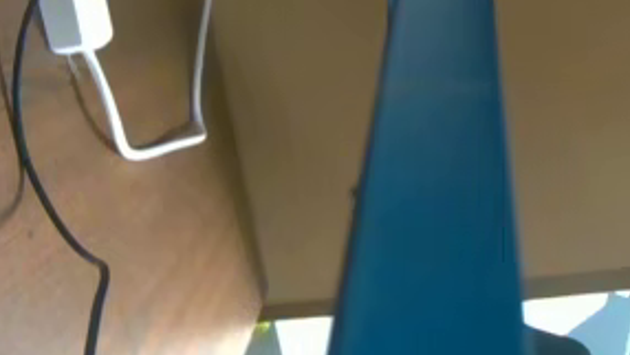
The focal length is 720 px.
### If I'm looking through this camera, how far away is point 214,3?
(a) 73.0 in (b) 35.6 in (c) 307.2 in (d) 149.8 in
b

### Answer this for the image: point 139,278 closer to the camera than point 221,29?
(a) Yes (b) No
a

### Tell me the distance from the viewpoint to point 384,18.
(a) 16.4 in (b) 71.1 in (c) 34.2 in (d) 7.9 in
c

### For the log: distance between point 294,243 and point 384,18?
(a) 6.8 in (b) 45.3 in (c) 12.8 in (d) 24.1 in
c

